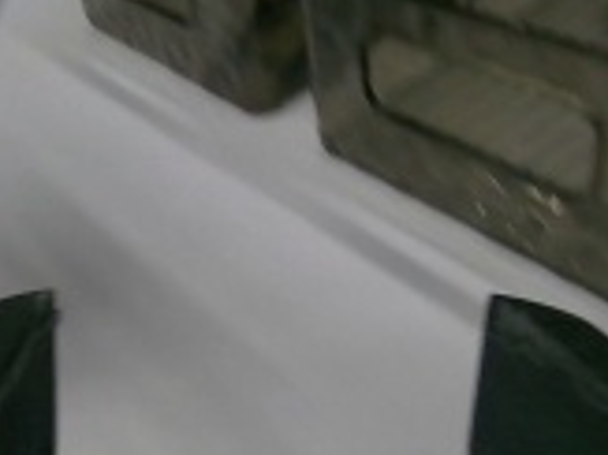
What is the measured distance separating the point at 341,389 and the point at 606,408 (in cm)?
15.7

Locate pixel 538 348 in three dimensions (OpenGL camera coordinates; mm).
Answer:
(25, -13, -91)

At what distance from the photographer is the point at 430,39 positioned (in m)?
0.24

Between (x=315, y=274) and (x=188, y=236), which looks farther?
(x=188, y=236)

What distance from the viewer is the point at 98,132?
352 mm

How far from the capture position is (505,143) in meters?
0.30

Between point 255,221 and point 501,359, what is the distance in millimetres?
199

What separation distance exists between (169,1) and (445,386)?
0.21 meters

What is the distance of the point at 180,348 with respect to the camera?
0.820 ft

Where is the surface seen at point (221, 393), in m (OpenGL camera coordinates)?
(-0.024, -0.049, -0.234)

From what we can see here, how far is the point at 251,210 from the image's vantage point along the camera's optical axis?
0.30m

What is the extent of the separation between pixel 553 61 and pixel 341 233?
0.10m

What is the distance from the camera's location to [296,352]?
243mm

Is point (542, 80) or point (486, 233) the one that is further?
point (486, 233)

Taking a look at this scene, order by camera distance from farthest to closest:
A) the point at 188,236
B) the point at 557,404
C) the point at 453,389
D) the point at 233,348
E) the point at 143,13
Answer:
the point at 143,13 > the point at 188,236 > the point at 233,348 > the point at 453,389 > the point at 557,404

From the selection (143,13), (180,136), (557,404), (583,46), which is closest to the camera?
(557,404)

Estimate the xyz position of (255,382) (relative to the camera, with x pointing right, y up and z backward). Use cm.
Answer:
(-1.5, -4.5, -23.6)

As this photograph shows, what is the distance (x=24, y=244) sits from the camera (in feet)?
0.99

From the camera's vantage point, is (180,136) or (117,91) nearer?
(180,136)

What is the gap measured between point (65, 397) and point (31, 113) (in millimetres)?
179

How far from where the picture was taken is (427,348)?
238 millimetres

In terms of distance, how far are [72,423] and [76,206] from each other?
0.352 feet

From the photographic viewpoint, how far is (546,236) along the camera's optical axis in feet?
0.81
